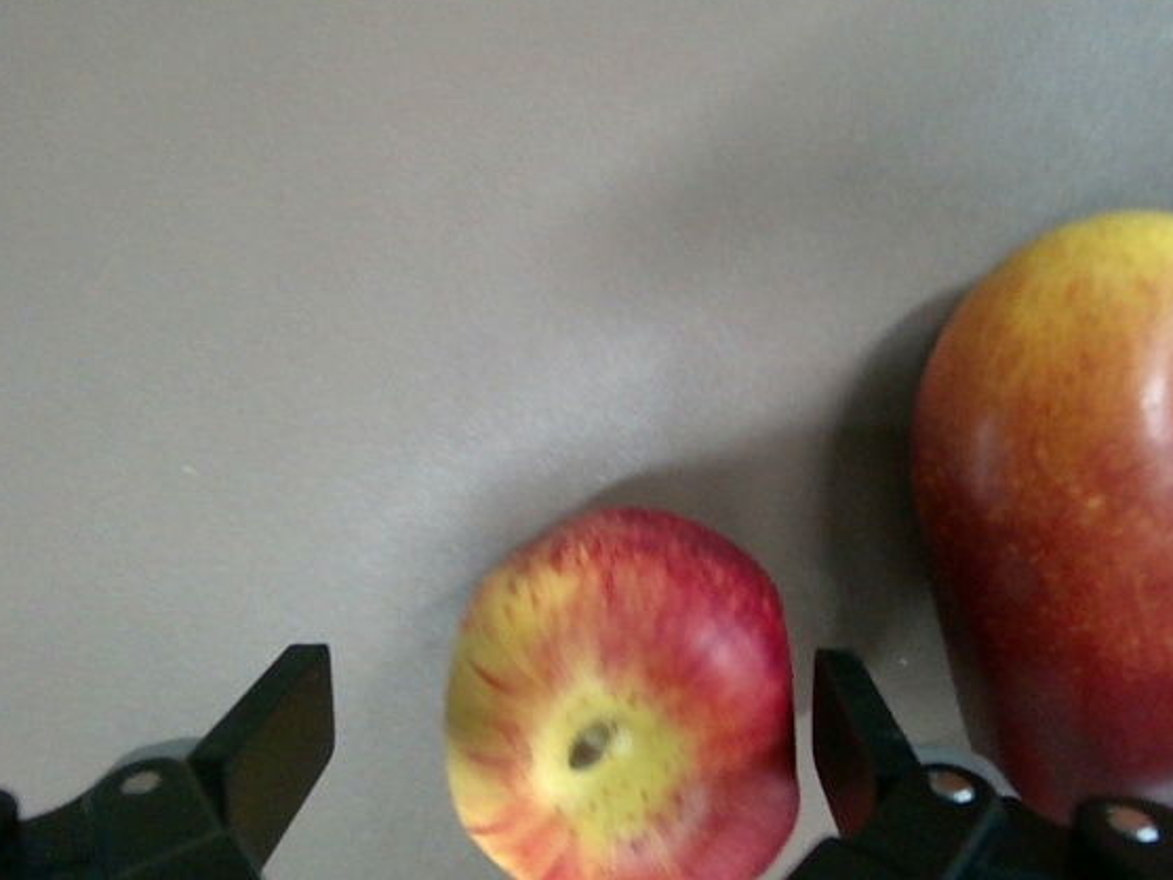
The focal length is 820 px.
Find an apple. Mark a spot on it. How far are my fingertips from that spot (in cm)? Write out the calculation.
Where the fingertips would meet: pixel (572, 692), depth ≈ 16.4 cm
Apple: pixel (620, 721), depth ≈ 13.8 cm
Forward = object depth - fingertip depth = 13.8 - 16.4 = -2.6 cm
Right of the fingertips ≈ 1.0 cm
Down from the fingertips ≈ -0.5 cm
Distance = sqrt(forward^2 + right^2 + down^2) = sqrt((-2.6)^2 + 1.0^2 + (-0.5)^2) = 2.8 cm
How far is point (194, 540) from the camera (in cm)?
21.5
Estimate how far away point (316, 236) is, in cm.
20.6
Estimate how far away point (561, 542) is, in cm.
15.4
